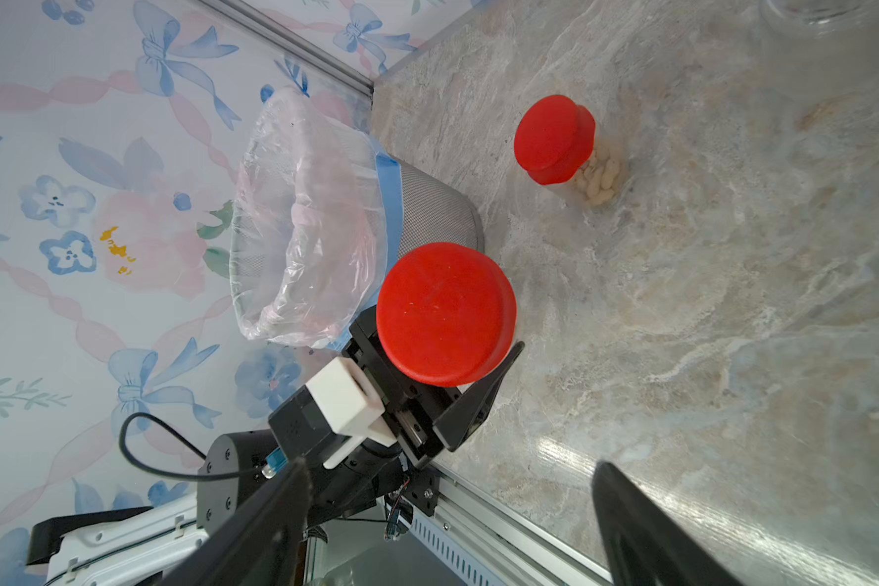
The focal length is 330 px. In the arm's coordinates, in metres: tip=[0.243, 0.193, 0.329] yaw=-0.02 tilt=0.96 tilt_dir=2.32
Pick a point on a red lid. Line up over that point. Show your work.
Red lid: pixel (447, 308)
Where the gripper would land: (690, 391)
Error right in the image ≈ -0.039 m
Error up in the image ≈ 0.052 m
Image right, in the arm's axes = (cos(yaw), sin(yaw)) = (cos(-0.02), sin(-0.02)) = (1.000, -0.020)
Image up, in the arm's axes = (-sin(yaw), cos(yaw)) = (0.020, 1.000)
Move = error right × image right + error up × image up = -0.039 × (1.000, -0.020) + 0.052 × (0.020, 1.000) = (-0.038, 0.053) m
Goal = tip + move = (0.243, 0.193) + (-0.038, 0.053) = (0.205, 0.246) m
Distance to move = √((-0.038)² + 0.053²) = 0.065 m
Lined up before moving (within 0.02 m)? 0.065 ≥ 0.02, so no
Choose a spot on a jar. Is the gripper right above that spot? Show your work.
Jar: pixel (565, 151)
Where the gripper would land: (690, 391)
Error right in the image ≈ -0.051 m
Error up in the image ≈ 0.196 m
Image right, in the arm's axes = (cos(yaw), sin(yaw)) = (cos(-0.02), sin(-0.02)) = (1.000, -0.020)
Image up, in the arm's axes = (-sin(yaw), cos(yaw)) = (0.020, 1.000)
Move = error right × image right + error up × image up = -0.051 × (1.000, -0.020) + 0.196 × (0.020, 1.000) = (-0.047, 0.197) m
Goal = tip + move = (0.243, 0.193) + (-0.047, 0.197) = (0.196, 0.390) m
Distance to move = √((-0.047)² + 0.197²) = 0.203 m
Lined up (within 0.02 m)? 0.203 ≥ 0.02, so no
